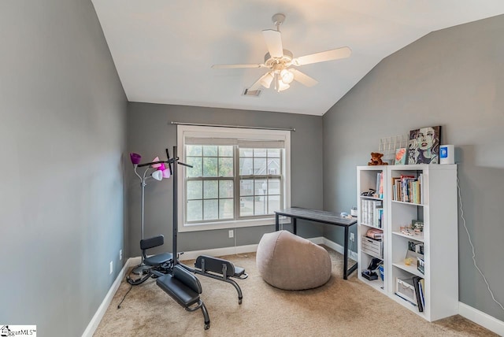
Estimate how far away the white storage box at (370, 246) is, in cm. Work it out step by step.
Edges: (361, 237), (382, 258)
Real span ≈ 36.8 cm
Span in the image = √((382 − 361)² + (258 − 237)²) = 30 px
Focal length ≈ 230 px
Depth = focal length × real span ÷ span in the image = 230 × 36.8 ÷ 30 = 282.1 cm
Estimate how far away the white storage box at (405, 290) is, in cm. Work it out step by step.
Edges: (410, 278), (410, 302)
Real span ≈ 25.8 cm
Span in the image = 302 − 278 = 24 px
Depth = focal length × real span ÷ span in the image = 230 × 25.8 ÷ 24 = 247.2 cm
